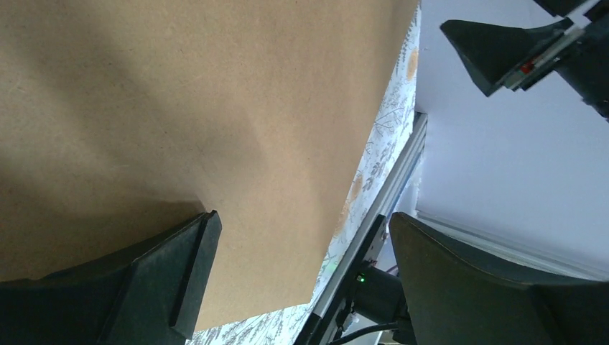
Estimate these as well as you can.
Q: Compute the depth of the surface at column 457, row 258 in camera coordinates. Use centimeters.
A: 8.5
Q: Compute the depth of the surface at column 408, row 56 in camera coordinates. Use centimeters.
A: 35.8
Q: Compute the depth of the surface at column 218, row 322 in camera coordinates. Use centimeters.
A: 18.5
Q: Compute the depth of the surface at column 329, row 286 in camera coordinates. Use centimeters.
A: 35.2
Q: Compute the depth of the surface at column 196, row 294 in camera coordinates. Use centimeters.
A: 12.4
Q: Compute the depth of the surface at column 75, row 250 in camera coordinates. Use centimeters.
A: 10.3
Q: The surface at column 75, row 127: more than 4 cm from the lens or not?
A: Yes
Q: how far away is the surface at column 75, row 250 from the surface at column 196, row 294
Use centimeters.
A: 4.5
